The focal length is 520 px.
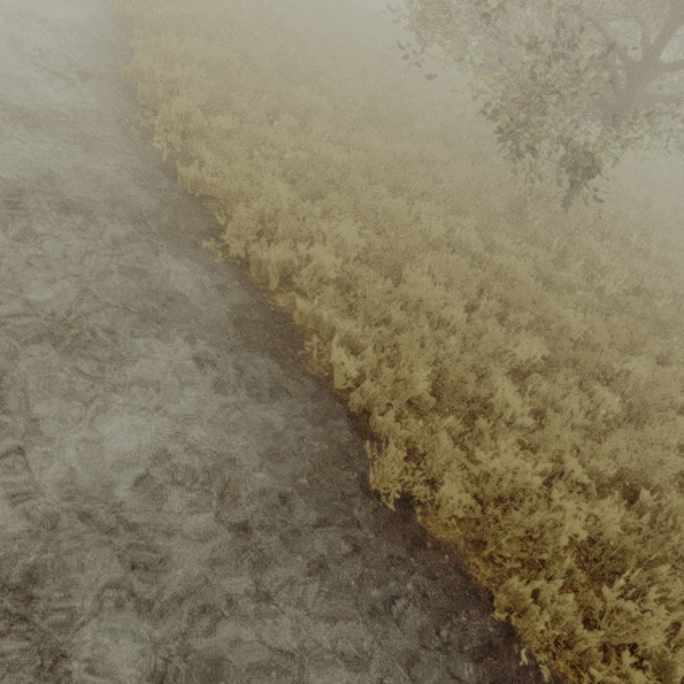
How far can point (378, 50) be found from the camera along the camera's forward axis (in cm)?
1963

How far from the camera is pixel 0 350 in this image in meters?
4.55

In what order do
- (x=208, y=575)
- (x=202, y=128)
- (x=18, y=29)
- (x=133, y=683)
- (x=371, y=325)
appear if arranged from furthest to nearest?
(x=18, y=29)
(x=202, y=128)
(x=371, y=325)
(x=208, y=575)
(x=133, y=683)

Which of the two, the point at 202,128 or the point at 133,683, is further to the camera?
the point at 202,128

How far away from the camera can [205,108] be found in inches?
361

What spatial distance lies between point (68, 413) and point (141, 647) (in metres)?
1.90

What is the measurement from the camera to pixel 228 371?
5149 millimetres

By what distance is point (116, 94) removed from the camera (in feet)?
30.0

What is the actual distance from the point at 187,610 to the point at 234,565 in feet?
1.36

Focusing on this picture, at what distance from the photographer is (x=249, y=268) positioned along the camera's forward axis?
6.52 metres

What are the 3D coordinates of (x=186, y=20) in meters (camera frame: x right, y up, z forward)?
(-3.61, 7.60, 12.67)

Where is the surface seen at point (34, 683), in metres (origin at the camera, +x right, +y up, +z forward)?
(-1.67, -1.87, 2.97)

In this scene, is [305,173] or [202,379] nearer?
[202,379]

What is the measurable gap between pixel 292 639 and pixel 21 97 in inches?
327

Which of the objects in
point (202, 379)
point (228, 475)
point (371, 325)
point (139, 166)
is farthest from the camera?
point (139, 166)

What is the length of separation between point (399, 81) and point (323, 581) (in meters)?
15.0

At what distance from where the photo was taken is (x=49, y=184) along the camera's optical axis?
6.52m

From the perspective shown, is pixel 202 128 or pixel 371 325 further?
pixel 202 128

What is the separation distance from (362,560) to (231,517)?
107 centimetres

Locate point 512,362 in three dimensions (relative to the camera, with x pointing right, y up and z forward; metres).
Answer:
(2.34, -0.28, 6.84)

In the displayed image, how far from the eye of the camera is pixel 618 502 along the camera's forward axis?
5235 millimetres

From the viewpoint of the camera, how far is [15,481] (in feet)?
12.3

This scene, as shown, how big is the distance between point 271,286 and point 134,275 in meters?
1.48
